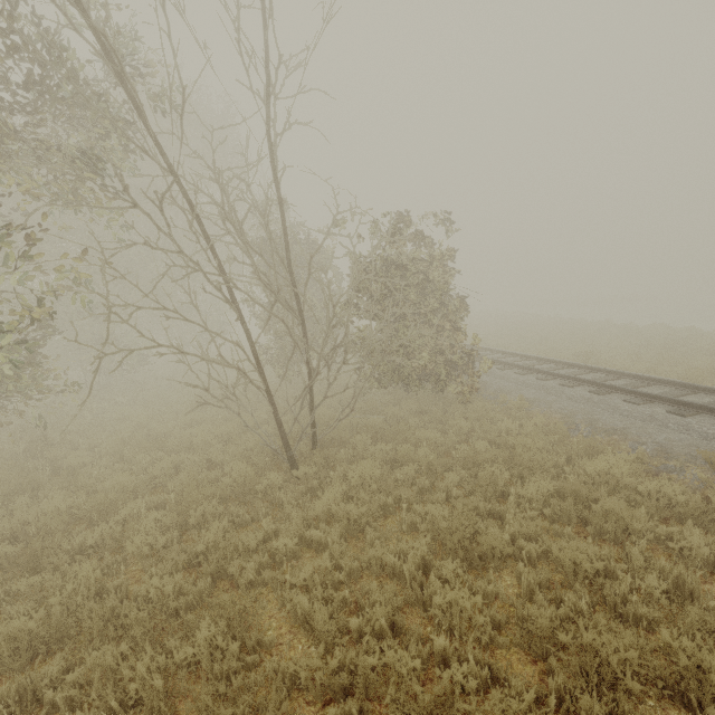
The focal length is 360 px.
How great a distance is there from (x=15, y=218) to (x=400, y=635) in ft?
61.5

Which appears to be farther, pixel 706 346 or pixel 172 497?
pixel 706 346

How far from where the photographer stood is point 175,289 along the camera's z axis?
19.2 meters

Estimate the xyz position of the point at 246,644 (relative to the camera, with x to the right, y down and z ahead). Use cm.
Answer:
(-119, 306, 382)

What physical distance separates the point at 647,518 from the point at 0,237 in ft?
32.5

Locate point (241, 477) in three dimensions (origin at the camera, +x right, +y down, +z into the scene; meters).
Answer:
(-2.20, 2.29, 6.81)

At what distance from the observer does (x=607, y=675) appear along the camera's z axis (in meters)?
3.18

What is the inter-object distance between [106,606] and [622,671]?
5.64m

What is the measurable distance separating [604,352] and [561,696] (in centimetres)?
1726

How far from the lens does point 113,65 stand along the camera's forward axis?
15.0ft

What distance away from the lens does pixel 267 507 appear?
6746 millimetres

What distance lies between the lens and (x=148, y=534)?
5750 millimetres

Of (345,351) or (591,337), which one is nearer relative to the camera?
(345,351)

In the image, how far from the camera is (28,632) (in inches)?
160

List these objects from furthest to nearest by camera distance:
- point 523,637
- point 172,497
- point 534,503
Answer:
point 172,497, point 534,503, point 523,637

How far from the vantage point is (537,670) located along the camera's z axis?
3.56m

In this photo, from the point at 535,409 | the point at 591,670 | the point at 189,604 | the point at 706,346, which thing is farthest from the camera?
the point at 706,346

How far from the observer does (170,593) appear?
4.35 m

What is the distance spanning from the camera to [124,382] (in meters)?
17.1

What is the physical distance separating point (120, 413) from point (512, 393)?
42.2ft

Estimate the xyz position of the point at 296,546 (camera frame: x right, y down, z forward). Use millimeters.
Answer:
(-890, 2768, 5227)

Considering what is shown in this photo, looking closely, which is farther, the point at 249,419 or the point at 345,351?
the point at 249,419
